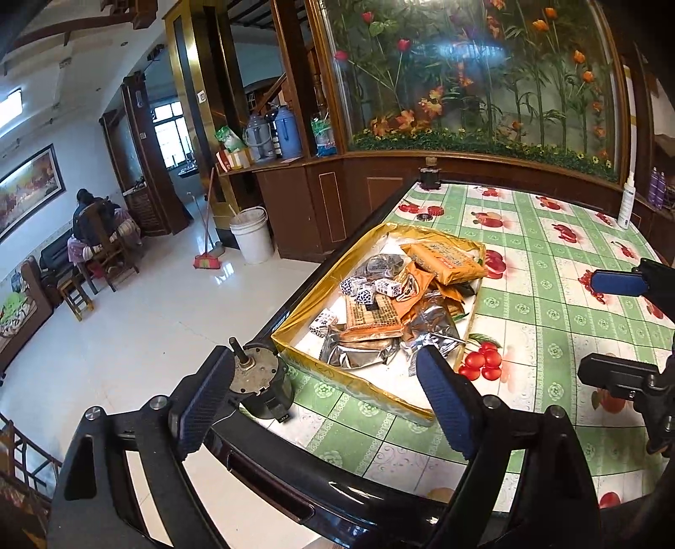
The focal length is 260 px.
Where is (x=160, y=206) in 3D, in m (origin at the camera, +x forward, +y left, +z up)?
(3.043, 2.304, 0.995)

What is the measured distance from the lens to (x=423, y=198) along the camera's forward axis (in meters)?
0.628

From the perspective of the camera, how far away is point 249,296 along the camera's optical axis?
1730 mm

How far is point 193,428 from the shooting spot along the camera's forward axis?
65mm

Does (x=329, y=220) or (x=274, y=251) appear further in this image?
(x=274, y=251)

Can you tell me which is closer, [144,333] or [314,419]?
[314,419]

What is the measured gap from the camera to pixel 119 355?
141.9cm

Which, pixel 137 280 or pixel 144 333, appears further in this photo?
pixel 137 280

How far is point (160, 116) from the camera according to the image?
377.1 cm

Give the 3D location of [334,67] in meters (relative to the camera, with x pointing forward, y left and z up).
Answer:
(1.178, -0.060, 1.242)

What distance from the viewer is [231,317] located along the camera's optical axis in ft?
5.201

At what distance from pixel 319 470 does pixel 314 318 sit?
0.189 metres

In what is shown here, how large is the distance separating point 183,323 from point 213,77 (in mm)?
1933

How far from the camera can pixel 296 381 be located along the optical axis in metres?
0.269

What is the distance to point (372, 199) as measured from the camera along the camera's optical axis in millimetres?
1550

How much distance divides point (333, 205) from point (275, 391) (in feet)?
5.038

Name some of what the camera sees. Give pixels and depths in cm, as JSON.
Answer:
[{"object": "tray", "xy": [371, 391], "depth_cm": 20.5}, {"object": "small grey metal motor", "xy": [262, 380], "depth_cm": 21.5}]

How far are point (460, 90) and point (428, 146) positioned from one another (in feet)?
1.285
